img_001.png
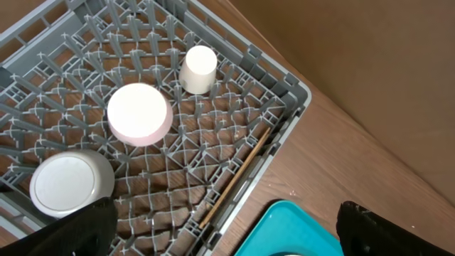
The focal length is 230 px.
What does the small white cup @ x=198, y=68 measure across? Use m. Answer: 0.064 m
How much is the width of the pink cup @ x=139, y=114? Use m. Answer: 0.112 m
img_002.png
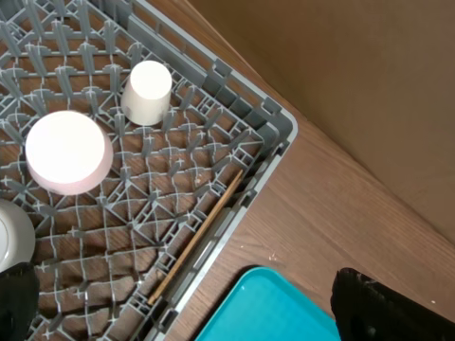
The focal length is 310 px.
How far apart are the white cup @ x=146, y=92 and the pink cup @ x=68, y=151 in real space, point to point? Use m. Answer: 0.129 m
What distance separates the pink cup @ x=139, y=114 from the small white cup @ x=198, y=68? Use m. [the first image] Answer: 0.132 m
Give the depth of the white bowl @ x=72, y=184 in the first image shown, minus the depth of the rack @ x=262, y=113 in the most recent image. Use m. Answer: -0.145 m
